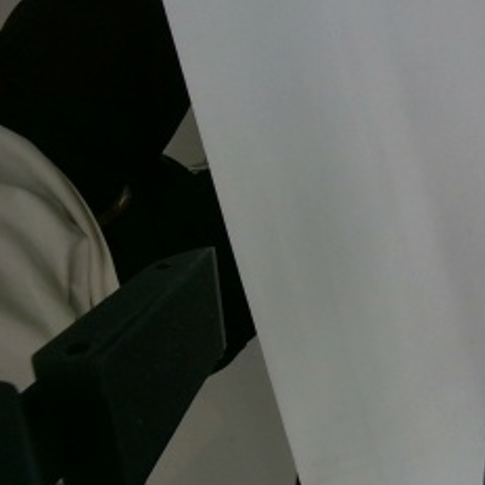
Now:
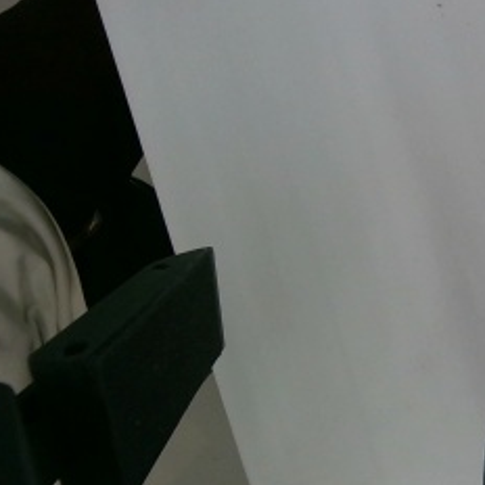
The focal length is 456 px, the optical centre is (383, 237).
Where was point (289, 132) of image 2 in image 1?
[336, 103]
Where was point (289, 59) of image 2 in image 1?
[338, 27]
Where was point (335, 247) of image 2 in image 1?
[382, 222]
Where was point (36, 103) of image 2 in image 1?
[69, 78]
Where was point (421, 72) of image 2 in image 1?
[475, 42]
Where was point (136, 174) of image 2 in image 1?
[168, 151]
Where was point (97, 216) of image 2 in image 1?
[126, 193]
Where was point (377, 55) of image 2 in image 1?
[429, 24]
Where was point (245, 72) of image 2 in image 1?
[292, 40]
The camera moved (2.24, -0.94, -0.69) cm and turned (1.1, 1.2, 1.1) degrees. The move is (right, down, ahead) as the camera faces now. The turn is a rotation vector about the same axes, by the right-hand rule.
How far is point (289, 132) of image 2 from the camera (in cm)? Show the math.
In image 1: (336, 103)
Lens distortion: small
Without the rotation = (336, 103) rotated by (-1.1, -1.2, -1.1) degrees = (324, 113)
Disparity in x = 324 − 289 = 35 px
Pixels from centre = 324 − 383 = -59 px
Depth = (focal length × move right − pixels from centre × move ahead) ÷ disparity = (456 × 2.24 − (-59) × (-0.69)) ÷ 35 = (1021.44 − 40.71) ÷ 35 = 980.73 ÷ 35 = 28.0 cm
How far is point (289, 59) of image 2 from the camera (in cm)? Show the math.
In image 1: (338, 27)
Lens distortion: small
Without the rotation = (338, 27) rotated by (-1.1, -1.2, -1.1) degrees = (325, 38)
Disparity in x = 325 − 289 = 36 px
Pixels from centre = 325 − 383 = -58 px
Depth = (focal length × move right − pixels from centre × move ahead) ÷ disparity = (456 × 2.24 − (-58) × (-0.69)) ÷ 36 = (1021.44 − 40.02) ÷ 36 = 981.42 ÷ 36 = 27.3 cm
